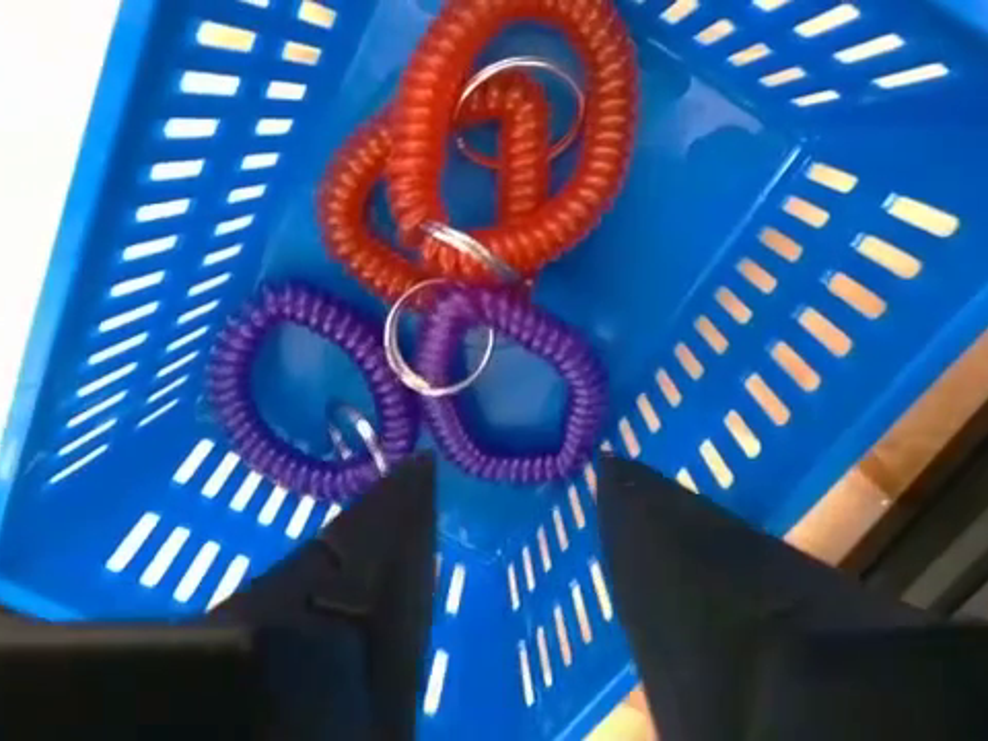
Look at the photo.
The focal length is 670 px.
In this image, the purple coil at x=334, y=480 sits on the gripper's left.
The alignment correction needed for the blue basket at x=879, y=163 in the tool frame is 2.3 inches right and 1.9 inches up.
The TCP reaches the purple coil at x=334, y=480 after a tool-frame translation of 1.6 inches left, 0.9 inches down and 1.5 inches forward.
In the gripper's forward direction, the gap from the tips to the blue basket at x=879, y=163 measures 0.8 inches.
